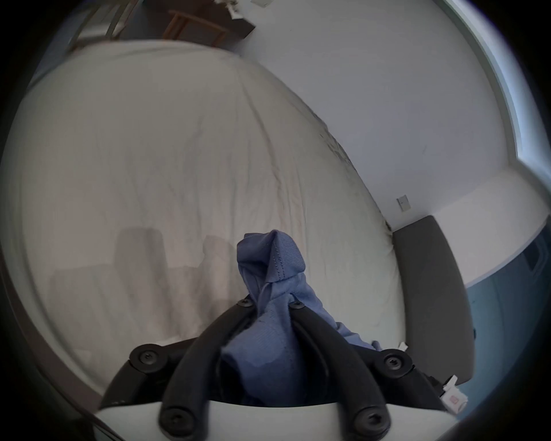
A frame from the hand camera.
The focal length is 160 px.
Pixel (277, 142) has a depth from the camera of 40.4 cm.
Seen from the camera, pixel (396, 215) lies further off than pixel (373, 308) by about 89.7 cm.
The actual distance between pixel (277, 142) and pixel (351, 307) is close to 46.4 cm.
In this image, the depth of pixel (171, 121) is roughly 19.7 cm.
